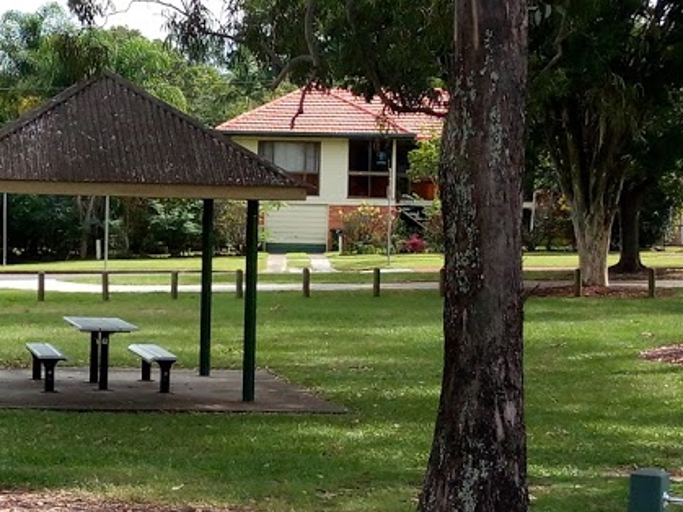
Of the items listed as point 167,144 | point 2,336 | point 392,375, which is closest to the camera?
point 167,144

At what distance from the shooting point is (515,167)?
9550 millimetres

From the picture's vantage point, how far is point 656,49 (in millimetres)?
32772

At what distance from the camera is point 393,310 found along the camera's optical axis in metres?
30.8

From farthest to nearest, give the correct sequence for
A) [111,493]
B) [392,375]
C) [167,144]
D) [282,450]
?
1. [392,375]
2. [167,144]
3. [282,450]
4. [111,493]

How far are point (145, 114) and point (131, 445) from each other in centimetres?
458

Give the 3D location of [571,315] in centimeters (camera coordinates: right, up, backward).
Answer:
(416, -109, -2948)

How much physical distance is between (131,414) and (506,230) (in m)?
7.90

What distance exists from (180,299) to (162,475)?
21.8m

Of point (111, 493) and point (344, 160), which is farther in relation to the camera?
point (344, 160)

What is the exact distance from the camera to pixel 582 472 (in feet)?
44.8

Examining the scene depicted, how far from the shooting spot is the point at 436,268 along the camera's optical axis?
45382 millimetres

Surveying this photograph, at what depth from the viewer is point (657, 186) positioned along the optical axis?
46722 mm

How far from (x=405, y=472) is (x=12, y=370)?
8.13 meters

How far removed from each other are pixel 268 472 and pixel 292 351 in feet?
34.6

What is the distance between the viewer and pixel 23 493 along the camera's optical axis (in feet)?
38.5

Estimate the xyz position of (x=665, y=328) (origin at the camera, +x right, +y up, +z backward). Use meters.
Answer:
(5.33, -1.20, -26.90)

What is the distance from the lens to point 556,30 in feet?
93.6

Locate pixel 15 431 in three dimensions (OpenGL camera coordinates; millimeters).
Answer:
(-3116, -1677, -15028)

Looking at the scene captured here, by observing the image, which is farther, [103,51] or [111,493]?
[103,51]

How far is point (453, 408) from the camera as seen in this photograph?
31.4ft

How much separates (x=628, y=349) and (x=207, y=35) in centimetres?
788

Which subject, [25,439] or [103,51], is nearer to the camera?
[25,439]
